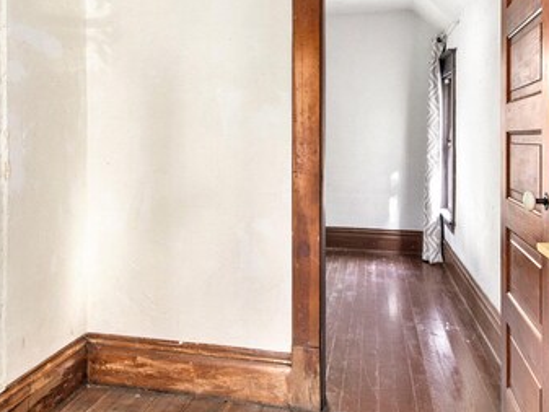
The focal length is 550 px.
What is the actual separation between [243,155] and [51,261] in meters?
0.98

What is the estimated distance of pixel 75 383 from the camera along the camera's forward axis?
2593 mm

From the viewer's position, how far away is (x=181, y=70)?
2.48m

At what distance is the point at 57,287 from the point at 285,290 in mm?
1033

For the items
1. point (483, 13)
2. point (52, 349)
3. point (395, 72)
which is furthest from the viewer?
point (395, 72)

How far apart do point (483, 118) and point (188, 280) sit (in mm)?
2289

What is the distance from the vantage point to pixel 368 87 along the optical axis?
5.76 m

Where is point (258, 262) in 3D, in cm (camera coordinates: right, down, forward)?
(-8, 25, 253)

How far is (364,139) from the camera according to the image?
5837 mm

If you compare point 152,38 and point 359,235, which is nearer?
point 152,38

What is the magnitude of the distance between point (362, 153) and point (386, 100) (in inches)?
24.3

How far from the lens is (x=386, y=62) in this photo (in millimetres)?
5700

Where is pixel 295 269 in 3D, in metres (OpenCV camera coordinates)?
(0.09, 0.27, 2.47)

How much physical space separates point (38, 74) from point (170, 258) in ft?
3.38

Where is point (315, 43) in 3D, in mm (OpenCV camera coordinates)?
(174, -708, 2325)

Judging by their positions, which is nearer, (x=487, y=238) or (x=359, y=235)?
(x=487, y=238)

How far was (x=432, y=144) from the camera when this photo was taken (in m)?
5.34

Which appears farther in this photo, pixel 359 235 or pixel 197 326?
pixel 359 235

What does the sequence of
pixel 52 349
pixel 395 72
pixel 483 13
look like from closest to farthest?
1. pixel 52 349
2. pixel 483 13
3. pixel 395 72

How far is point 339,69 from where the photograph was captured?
579cm

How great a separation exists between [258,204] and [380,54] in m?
3.76

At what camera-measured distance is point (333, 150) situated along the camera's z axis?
5.88 metres

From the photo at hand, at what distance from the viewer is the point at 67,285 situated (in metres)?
2.53
